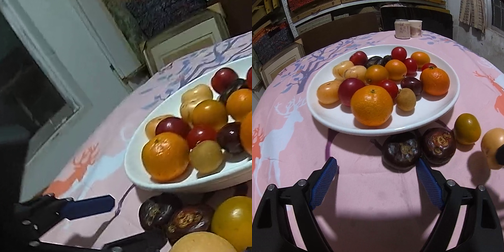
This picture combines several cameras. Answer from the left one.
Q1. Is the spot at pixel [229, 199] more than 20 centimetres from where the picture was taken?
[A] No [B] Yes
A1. [A] No

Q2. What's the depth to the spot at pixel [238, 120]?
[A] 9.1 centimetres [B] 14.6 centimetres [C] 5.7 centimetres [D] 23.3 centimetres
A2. [D] 23.3 centimetres

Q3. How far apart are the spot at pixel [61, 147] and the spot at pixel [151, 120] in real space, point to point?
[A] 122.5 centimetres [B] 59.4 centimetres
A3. [A] 122.5 centimetres

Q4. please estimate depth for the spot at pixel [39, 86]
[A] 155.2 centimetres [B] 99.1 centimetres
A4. [A] 155.2 centimetres

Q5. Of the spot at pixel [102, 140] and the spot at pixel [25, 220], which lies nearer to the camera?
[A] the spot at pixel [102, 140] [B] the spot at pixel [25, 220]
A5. [B] the spot at pixel [25, 220]

